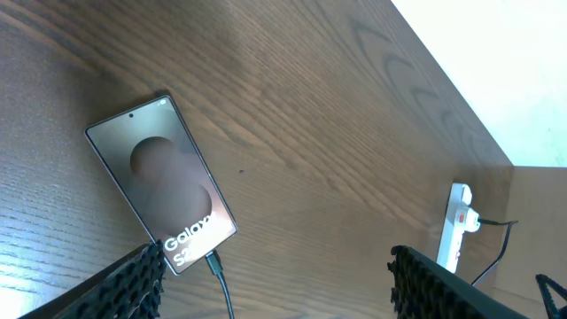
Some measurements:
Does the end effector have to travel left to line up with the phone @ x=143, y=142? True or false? True.
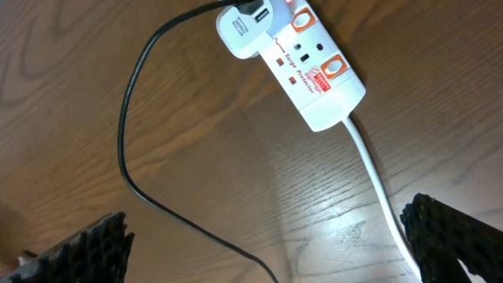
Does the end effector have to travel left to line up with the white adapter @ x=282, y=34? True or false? False.
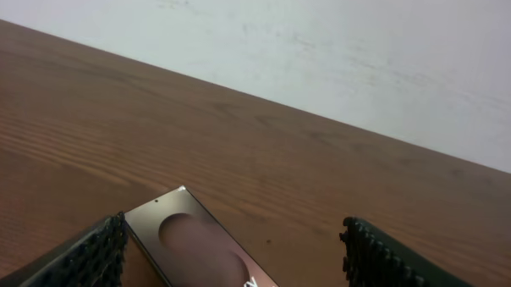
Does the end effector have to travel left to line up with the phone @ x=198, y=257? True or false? True.
